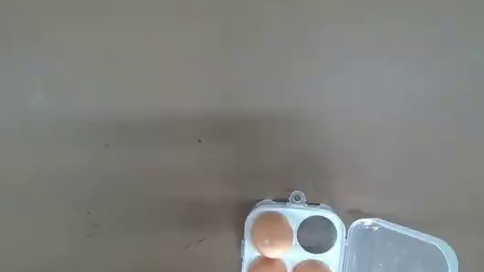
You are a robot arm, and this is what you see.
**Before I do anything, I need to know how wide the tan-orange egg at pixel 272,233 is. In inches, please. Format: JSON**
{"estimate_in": 1.6}

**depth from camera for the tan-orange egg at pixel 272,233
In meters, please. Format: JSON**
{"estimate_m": 0.345}

